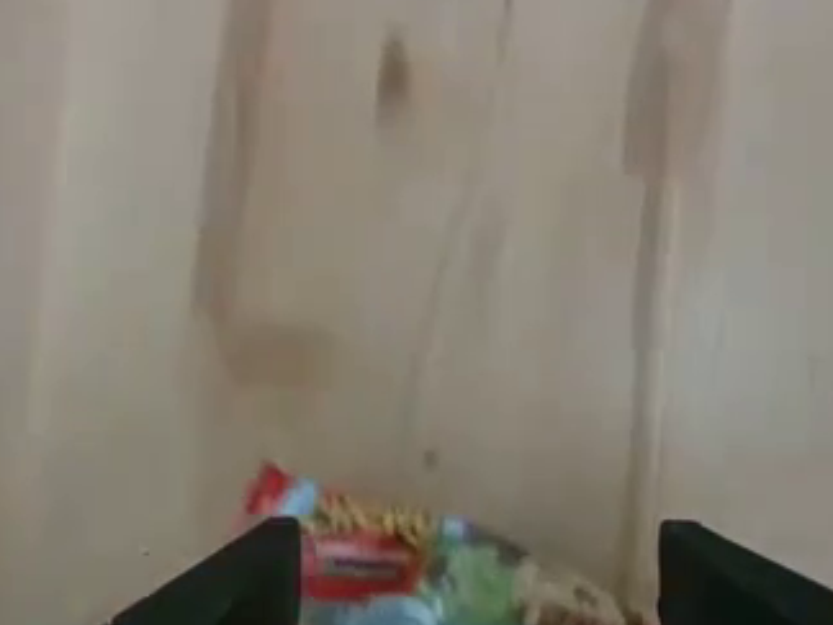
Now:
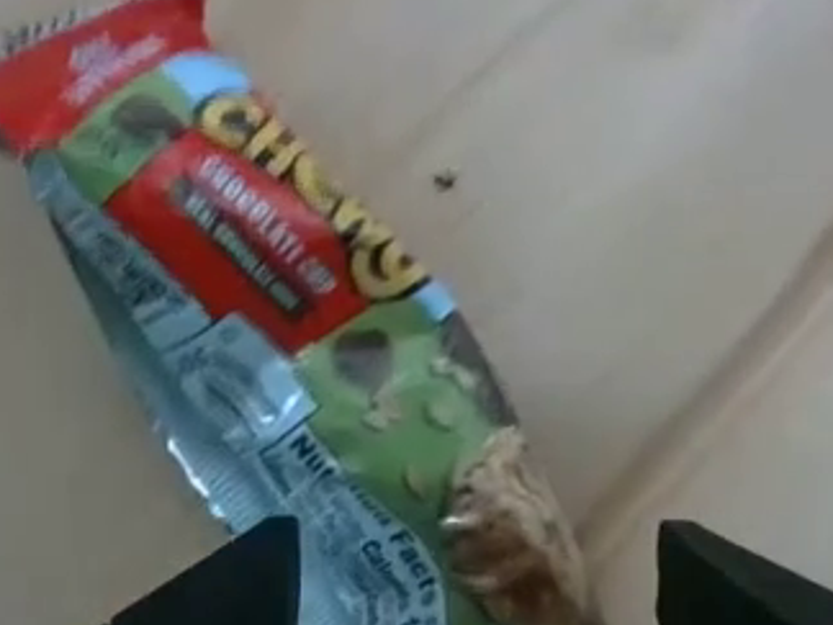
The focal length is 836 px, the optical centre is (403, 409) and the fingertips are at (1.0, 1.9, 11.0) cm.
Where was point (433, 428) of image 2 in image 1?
[491, 584]
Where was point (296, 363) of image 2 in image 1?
[415, 596]
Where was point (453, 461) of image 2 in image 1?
[510, 594]
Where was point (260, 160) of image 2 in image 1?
[339, 528]
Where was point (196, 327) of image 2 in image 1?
[362, 612]
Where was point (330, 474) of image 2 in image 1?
out of view
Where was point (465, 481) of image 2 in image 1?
[520, 601]
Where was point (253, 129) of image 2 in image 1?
[327, 515]
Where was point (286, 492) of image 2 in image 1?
out of view
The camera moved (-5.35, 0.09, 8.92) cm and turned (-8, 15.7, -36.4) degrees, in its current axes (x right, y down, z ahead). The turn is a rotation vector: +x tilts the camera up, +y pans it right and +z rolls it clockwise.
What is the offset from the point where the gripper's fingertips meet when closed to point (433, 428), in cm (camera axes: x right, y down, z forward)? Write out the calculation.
In image 1: (491, 584)
Lens distortion: small
With the camera's turn undone = (491, 584) rotated by (8, -15.7, 36.4) degrees = (189, 421)
Disparity in x = 189 - 433 = -244 px
Pixels from centre = 189 - 403 = -214 px
Depth = (focal length * move right - pixels from centre * move ahead) / disparity = (836 * (-5.35) - (-214) * 8.92) / (-244) = (-4472.6 - (-1908.88)) / (-244) = -2563.72 / (-244) = 10.5 cm
Right of the camera = (x - centre x) * depth / focal length = (433 - 403) * 10.5 / 836 = 0.4 cm
Down from the camera = (y - centre y) * depth / focal length = (428 - 409) * 10.5 / 836 = 0.2 cm
From the fingertips = (right, down, depth) - fingertips = (0.4, 0.2, 10.5) - (1.0, 1.9, 11.0) = (-0.6, -1.7, -0.5) cm
Would closing now pinch that exact spot? maybe
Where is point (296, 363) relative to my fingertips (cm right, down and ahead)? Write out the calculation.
In image 1: (415, 596)
Lens distortion: small
With the camera's turn undone = (415, 596) rotated by (8, -15.7, 36.4) degrees = (116, 387)
Disparity in x = 116 - 296 = -180 px
Pixels from centre = 116 - 403 = -287 px
Depth = (focal length * move right - pixels from centre * move ahead) / disparity = (836 * (-5.35) - (-287) * 8.92) / (-180) = (-4472.6 - (-2560.04)) / (-180) = -1912.56 / (-180) = 10.6 cm
Right of the camera = (x - centre x) * depth / focal length = (296 - 403) * 10.6 / 836 = -1.4 cm
Down from the camera = (y - centre y) * depth / focal length = (363 - 409) * 10.6 / 836 = -0.6 cm
From the fingertips = (right, down, depth) - fingertips = (-1.4, -0.6, 10.6) - (1.0, 1.9, 11.0) = (-2.4, -2.5, -0.4) cm
Would closing now pinch that exact spot? no
